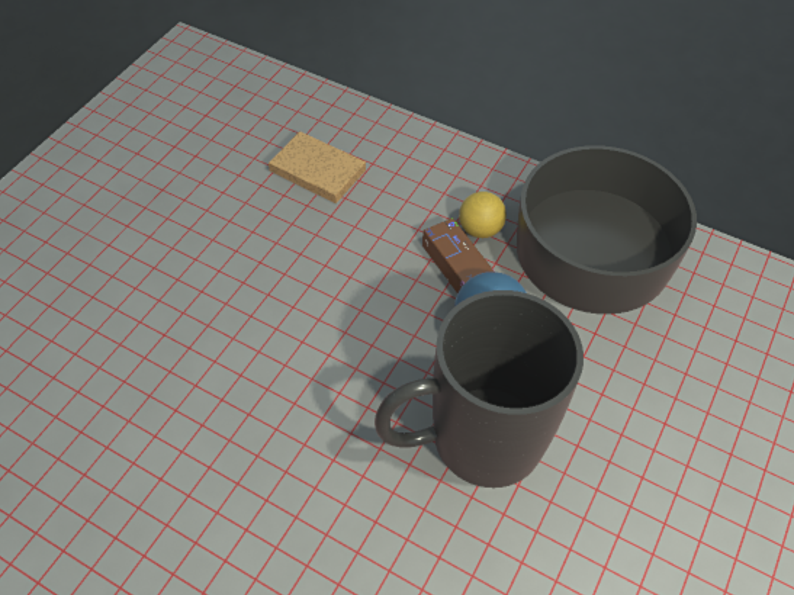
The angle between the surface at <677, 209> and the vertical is 3°.
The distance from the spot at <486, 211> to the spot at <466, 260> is 46mm.
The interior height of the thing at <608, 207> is 46mm.
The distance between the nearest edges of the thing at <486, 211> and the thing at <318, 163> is 99mm.
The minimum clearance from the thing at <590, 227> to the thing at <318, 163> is 144mm.
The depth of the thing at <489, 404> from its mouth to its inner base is 110mm.
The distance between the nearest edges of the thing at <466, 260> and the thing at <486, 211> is 5mm.
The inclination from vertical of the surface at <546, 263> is 3°.
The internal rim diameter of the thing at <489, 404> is 81mm.
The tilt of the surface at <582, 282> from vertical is 3°.
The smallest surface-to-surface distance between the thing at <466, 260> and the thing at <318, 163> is 86mm.
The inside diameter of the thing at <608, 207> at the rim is 128mm.
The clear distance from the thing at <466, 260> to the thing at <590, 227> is 29mm.
